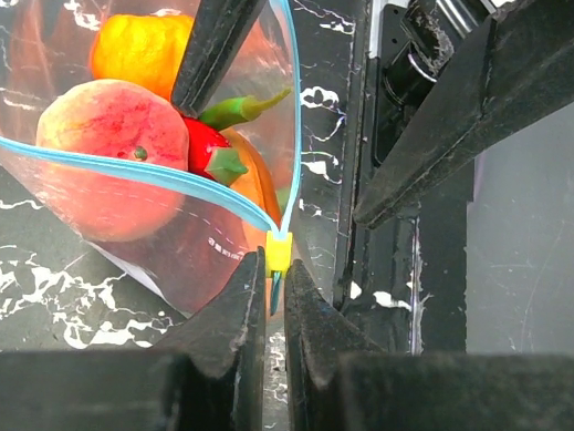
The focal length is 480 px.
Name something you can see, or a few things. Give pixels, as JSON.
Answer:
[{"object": "ribbed orange-yellow toy", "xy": [141, 49]}, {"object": "zipper", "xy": [98, 165]}, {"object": "zip-top bag", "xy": [187, 256]}]

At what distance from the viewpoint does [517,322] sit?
0.470 meters

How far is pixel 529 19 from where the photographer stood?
114 mm

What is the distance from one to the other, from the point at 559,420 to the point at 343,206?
0.429 m

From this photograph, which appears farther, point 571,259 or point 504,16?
point 571,259

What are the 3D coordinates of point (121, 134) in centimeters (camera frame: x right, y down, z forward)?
(-7.3, -3.5, 20.8)

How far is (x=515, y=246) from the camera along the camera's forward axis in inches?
19.49

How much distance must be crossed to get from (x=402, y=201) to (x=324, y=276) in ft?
1.014

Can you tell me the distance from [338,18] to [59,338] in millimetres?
417

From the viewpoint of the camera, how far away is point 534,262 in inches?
19.52

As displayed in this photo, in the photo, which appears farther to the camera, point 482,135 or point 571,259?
point 571,259

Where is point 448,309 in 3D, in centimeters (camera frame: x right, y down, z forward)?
(15.2, 8.9, 45.3)

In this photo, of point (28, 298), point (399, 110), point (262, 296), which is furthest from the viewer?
point (399, 110)

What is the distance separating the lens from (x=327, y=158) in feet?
1.532

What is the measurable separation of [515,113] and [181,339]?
8.7cm

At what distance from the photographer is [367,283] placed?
17.45 inches

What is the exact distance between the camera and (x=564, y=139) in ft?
1.819

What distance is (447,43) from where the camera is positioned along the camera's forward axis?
390 millimetres
